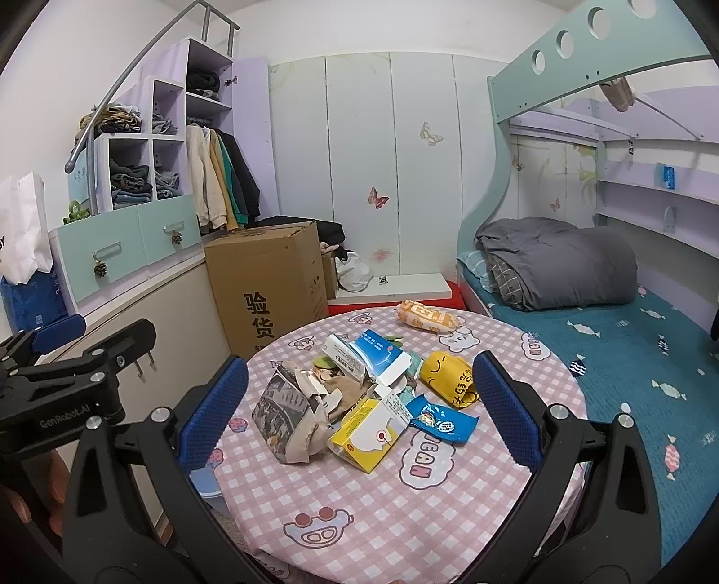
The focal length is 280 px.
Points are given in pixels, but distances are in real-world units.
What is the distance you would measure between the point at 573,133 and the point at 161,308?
246.8cm

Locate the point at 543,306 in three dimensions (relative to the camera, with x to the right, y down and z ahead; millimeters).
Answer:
(799, 130, 1028)

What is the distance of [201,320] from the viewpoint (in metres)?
1.048

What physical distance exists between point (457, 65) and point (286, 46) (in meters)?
1.120

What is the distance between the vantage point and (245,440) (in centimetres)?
29.6

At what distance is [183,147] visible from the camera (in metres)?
1.025

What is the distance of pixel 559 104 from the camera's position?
1224 mm

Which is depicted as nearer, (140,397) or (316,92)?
(140,397)

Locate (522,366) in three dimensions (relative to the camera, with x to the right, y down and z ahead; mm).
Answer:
(266, 148, 385)

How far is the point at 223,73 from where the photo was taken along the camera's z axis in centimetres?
129.3

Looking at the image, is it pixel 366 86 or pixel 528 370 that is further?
pixel 366 86

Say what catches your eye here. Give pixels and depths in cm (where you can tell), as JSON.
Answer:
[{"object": "round table", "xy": [368, 517]}, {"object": "crumpled paper bag", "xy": [292, 413], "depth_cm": 29.2}, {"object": "yellow packet", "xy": [449, 378], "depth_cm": 35.0}, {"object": "yellow box", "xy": [363, 436], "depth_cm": 26.4}, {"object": "blue wrapper", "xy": [442, 420], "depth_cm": 30.8}, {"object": "orange packet", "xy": [426, 315], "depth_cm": 52.3}]

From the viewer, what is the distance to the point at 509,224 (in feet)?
4.695

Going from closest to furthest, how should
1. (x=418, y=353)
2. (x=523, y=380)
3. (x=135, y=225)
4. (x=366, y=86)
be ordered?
(x=523, y=380)
(x=418, y=353)
(x=135, y=225)
(x=366, y=86)

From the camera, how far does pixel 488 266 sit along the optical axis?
1.375 m

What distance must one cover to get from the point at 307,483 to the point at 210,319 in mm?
1080

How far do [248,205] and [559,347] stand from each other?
155.3cm

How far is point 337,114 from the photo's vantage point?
1.475 m
